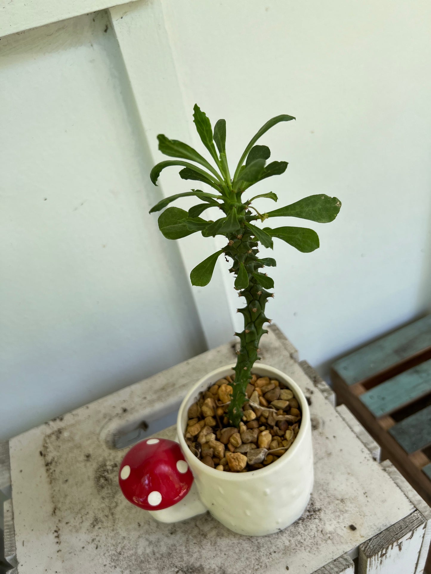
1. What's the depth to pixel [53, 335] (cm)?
Pixel [53, 335] sits about 48.6 centimetres away.
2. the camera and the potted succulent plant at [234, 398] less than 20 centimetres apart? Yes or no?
no
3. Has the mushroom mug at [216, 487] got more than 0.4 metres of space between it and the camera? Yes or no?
no
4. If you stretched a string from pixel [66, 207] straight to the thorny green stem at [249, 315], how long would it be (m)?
About 0.185 metres apart.
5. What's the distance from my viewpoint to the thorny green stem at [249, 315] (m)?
I'd say 0.322 metres.
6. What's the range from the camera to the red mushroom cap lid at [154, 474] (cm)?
It's about 34.0 centimetres away.
